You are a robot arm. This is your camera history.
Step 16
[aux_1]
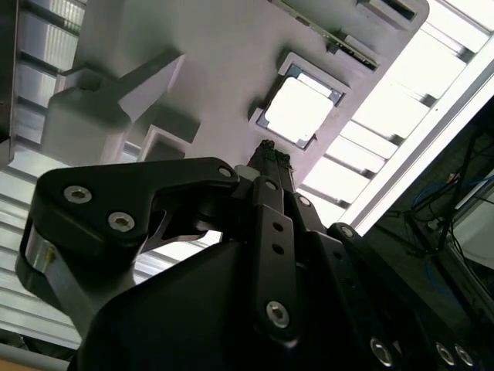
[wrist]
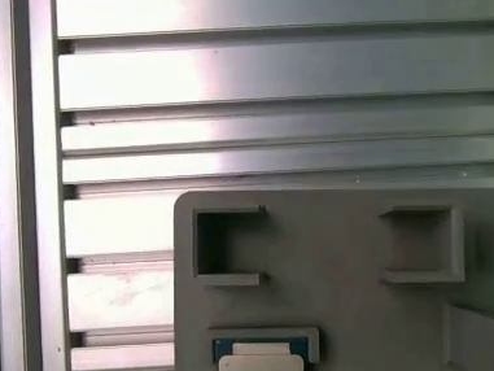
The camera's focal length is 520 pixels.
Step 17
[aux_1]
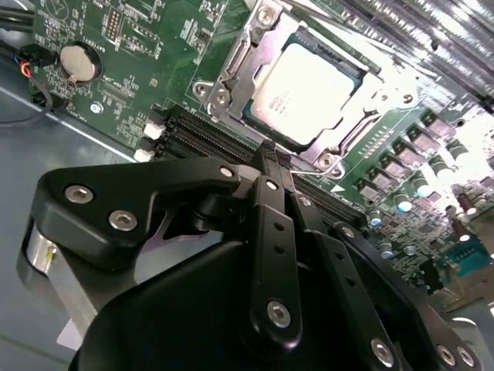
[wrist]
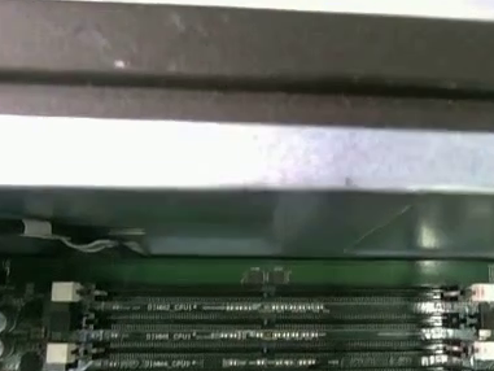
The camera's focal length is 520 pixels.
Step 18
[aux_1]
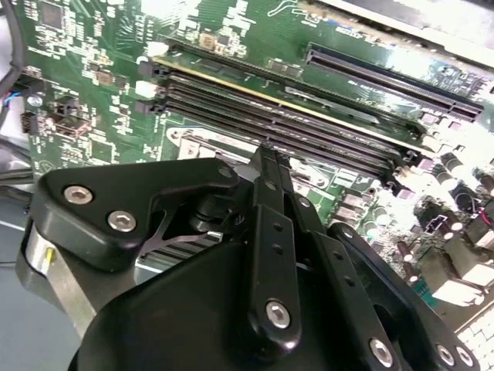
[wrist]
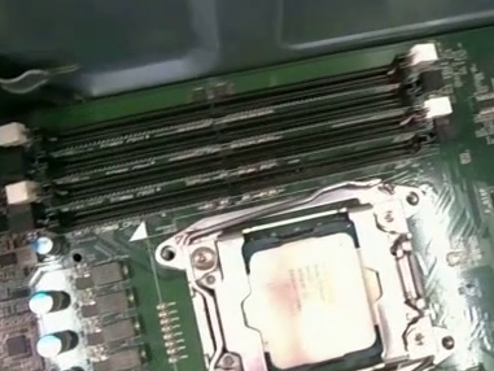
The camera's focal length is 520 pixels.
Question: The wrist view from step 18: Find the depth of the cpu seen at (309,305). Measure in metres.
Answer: 0.179 metres

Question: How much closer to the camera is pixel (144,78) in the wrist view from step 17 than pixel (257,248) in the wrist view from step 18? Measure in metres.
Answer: 0.134 metres

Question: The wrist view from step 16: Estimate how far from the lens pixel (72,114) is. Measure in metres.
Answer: 0.296 metres

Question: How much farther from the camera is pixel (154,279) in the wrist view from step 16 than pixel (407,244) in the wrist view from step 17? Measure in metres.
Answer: 0.114 metres

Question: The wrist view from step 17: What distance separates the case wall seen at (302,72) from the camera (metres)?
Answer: 0.051 metres

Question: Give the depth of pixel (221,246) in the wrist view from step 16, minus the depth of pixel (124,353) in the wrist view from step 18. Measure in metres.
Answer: 0.096 metres

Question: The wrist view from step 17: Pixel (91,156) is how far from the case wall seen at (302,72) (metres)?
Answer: 0.022 metres

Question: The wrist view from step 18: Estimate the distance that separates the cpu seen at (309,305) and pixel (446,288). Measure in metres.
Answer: 0.055 metres

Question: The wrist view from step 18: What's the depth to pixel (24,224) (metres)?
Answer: 0.175 metres

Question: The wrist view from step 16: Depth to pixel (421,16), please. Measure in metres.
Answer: 0.285 metres

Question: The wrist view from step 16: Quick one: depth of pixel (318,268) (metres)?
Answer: 0.267 metres

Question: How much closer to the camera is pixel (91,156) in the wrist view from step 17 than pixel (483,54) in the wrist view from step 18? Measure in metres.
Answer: 0.154 metres

